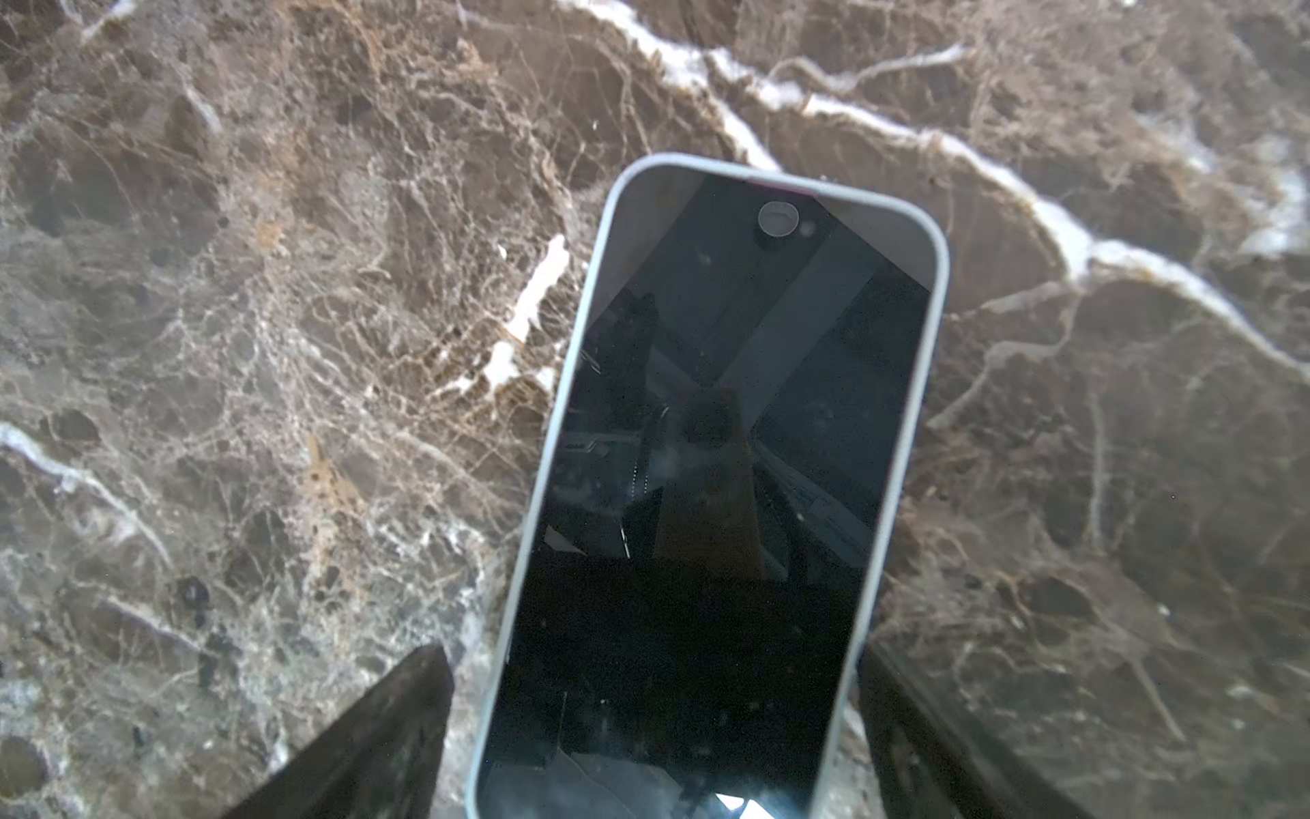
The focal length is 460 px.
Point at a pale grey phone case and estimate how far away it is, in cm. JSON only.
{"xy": [939, 284], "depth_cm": 9.4}
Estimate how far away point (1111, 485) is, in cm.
10.0
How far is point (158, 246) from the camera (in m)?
0.127
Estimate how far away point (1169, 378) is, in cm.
10.0
